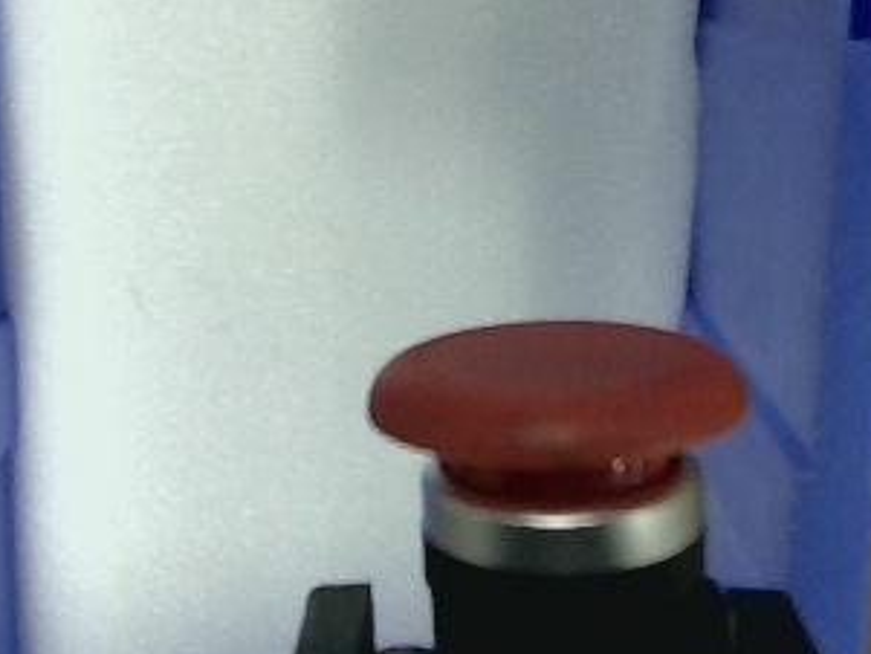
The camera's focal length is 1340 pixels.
* **farther from camera (the white foam at 348,82 vs the red button at 548,415):** The white foam
* **the red button at 548,415 len:** 0.04 meters
